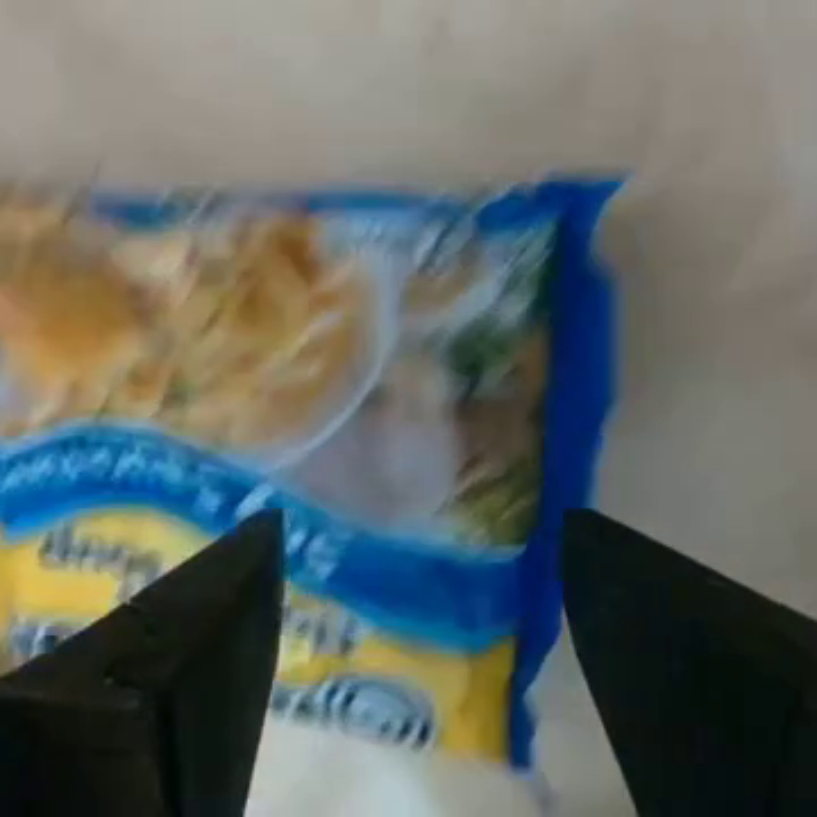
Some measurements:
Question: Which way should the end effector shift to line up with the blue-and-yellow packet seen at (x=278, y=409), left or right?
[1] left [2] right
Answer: [1] left

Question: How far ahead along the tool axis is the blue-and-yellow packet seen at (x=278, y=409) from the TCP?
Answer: 13 mm

